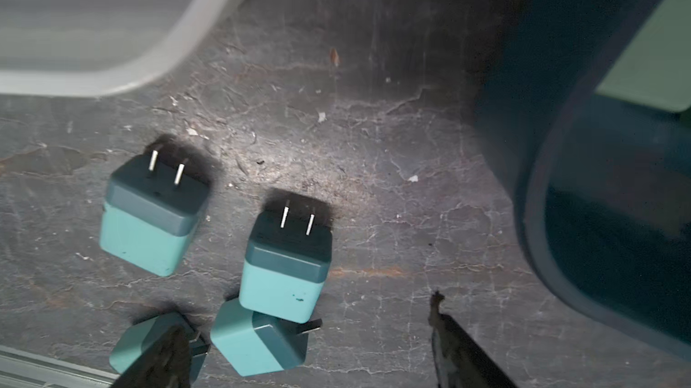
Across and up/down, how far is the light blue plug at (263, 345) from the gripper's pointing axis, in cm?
left: 2.6 cm, down: 6.8 cm
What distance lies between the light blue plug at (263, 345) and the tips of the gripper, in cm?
8.9 cm
